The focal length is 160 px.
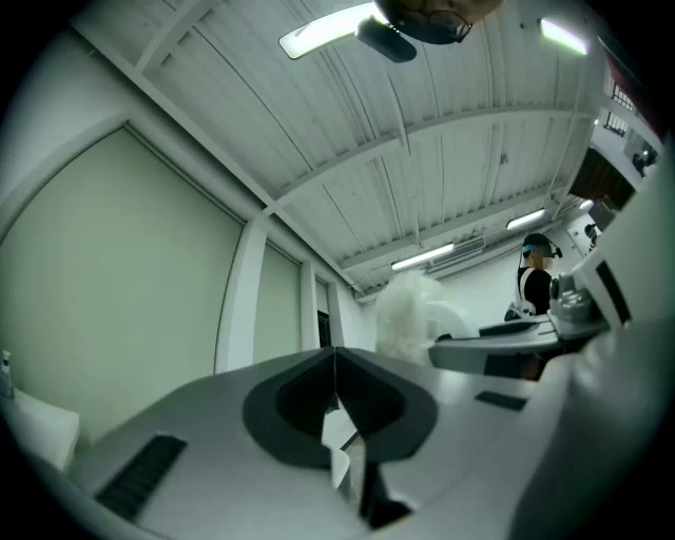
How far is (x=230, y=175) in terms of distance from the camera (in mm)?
1288

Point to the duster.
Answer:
[413, 312]

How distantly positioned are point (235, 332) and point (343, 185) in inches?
72.96

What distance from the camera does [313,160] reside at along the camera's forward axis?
4.833 ft

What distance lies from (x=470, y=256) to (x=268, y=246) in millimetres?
4168

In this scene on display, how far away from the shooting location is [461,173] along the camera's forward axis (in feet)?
5.775

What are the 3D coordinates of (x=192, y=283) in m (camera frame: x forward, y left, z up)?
(0.925, 1.067, -0.112)

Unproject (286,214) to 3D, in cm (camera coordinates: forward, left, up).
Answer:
(176.2, 60.2, 62.6)

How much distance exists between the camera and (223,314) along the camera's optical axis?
41.36 inches

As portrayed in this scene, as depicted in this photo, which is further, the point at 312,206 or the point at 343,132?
the point at 312,206

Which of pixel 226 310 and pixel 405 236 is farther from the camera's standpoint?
pixel 405 236

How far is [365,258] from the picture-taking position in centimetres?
292.1

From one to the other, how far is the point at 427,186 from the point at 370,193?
0.841 m

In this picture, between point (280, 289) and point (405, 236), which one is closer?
point (280, 289)

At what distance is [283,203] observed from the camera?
160.4cm

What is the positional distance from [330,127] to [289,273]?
1.813 metres

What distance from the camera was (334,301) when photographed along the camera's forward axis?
9.756 ft

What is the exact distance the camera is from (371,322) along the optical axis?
157.85 inches
